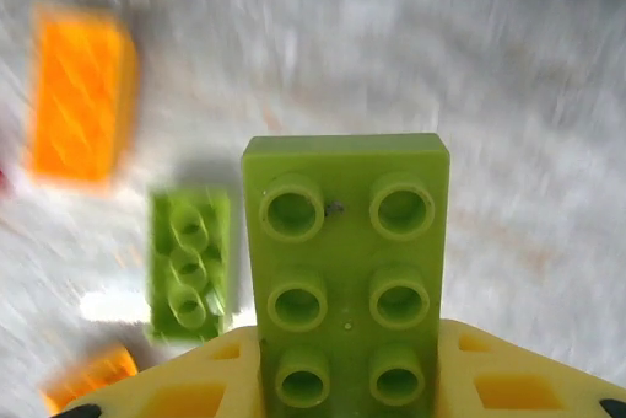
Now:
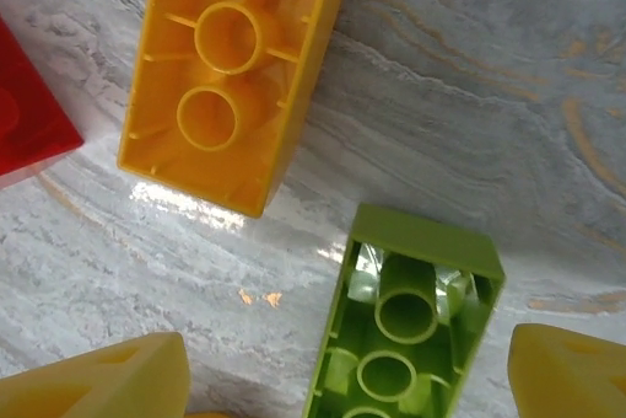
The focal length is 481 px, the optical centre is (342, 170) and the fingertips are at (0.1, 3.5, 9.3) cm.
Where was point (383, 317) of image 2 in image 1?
[180, 236]
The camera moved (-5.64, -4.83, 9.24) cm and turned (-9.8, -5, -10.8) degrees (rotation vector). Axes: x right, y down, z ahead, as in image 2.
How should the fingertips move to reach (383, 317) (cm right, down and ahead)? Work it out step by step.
Match in image 1: (180, 236)
Lens distortion: small
With the camera's turn undone = (180, 236) rotated by (9.8, 5, 10.8) degrees = (224, 126)
Parallax in y = 126 - 317 = -191 px
Pixels from centre = 126 - 170 = -44 px
Depth = (focal length · move down - pixels from centre · move ahead) / parallax = (481 · (-4.83) - (-44) · 9.24) / (-191) = (-2323.23 - (-406.56)) / (-191) = -1916.67 / (-191) = 10.0 cm
Right of the camera = (x - centre x) · depth / focal length = (383 - 342) · 10.0 / 481 = 0.9 cm
Down from the camera = (y - centre y) · depth / focal length = (317 - 170) · 10.0 / 481 = 3.1 cm
From the fingertips = (right, down, depth) - fingertips = (0.9, 3.1, 10.0) - (0.1, 3.5, 9.3) = (0.8, -0.4, 0.7) cm
If I closed now, would that point be between the fingertips? maybe
